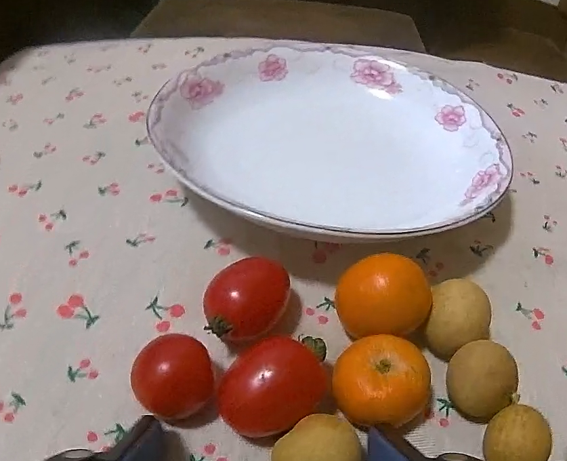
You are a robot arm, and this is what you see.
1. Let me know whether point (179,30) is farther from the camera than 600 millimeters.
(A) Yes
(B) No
(B) No
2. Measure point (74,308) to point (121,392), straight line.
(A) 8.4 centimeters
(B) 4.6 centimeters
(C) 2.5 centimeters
(B) 4.6 centimeters
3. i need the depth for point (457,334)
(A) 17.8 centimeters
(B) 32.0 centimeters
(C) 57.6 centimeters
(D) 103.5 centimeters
(A) 17.8 centimeters
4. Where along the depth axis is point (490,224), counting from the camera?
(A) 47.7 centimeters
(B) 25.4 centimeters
(B) 25.4 centimeters
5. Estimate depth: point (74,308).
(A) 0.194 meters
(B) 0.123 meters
(A) 0.194 meters
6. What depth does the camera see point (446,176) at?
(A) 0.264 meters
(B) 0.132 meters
(A) 0.264 meters
